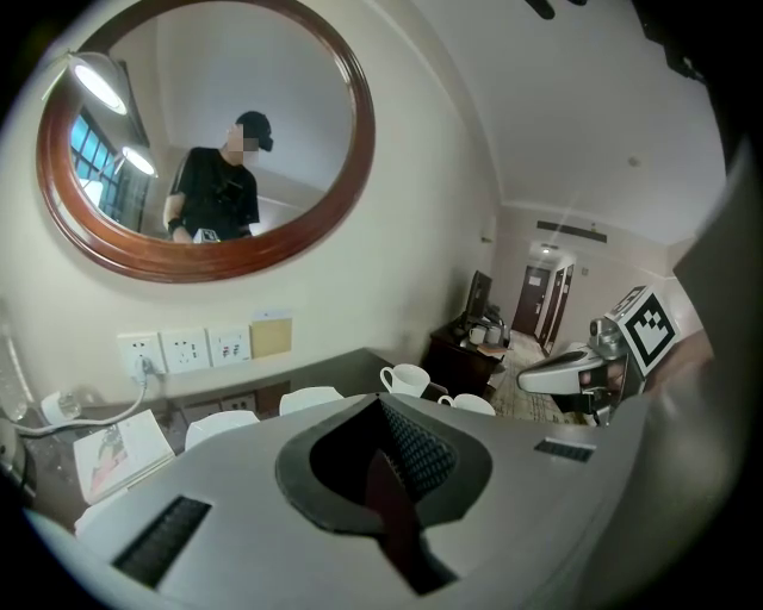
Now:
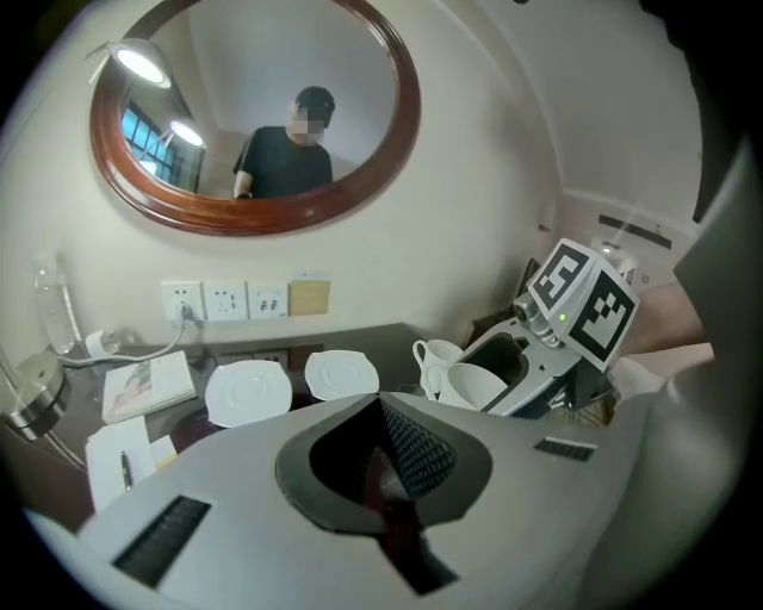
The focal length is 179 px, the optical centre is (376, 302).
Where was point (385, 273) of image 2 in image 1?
[345, 303]
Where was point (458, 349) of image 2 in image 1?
[423, 372]
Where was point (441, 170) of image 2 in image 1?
[393, 200]
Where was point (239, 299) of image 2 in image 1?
[200, 348]
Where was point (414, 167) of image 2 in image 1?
[368, 199]
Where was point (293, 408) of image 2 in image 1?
hidden
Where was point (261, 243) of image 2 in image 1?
[219, 287]
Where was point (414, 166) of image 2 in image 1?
[368, 198]
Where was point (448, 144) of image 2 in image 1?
[400, 175]
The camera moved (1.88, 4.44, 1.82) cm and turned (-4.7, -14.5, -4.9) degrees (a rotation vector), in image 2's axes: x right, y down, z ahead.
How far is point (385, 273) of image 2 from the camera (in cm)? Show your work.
In image 1: (345, 303)
Lens distortion: small
Without the rotation = (345, 303) rotated by (4.7, 14.5, 4.9) degrees = (391, 288)
Parallax in y = 288 - 273 = 15 px
Pixels from centre = 288 - 302 = -14 px
Depth = (focal length * move down - pixels from centre * move ahead) / parallax = (179 * 4.44 - (-14) * 1.82) / 15 = (794.76 - (-25.48)) / 15 = 820.24 / 15 = 54.7 cm
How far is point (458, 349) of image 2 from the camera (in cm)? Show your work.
In image 1: (423, 372)
Lens distortion: small
Without the rotation = (423, 372) rotated by (4.7, 14.5, 4.9) degrees = (467, 368)
Parallax in y = 368 - 349 = 19 px
Pixels from centre = 368 - 302 = 66 px
Depth = (focal length * move down - pixels from centre * move ahead) / parallax = (179 * 4.44 - 66 * 1.82) / 19 = (794.76 - 120.12) / 19 = 674.64 / 19 = 35.5 cm
